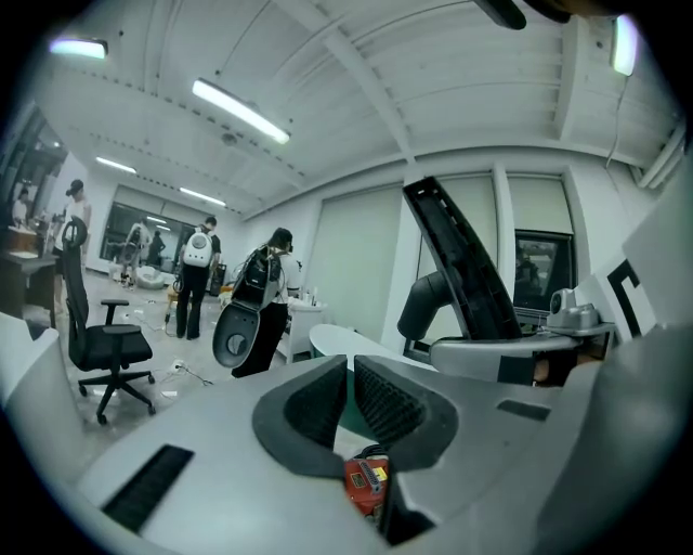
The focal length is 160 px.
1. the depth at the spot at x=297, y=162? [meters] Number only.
2.29
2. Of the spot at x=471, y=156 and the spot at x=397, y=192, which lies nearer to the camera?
spot at x=471, y=156
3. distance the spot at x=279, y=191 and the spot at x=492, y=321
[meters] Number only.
4.15
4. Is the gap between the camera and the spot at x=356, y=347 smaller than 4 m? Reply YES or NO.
YES.
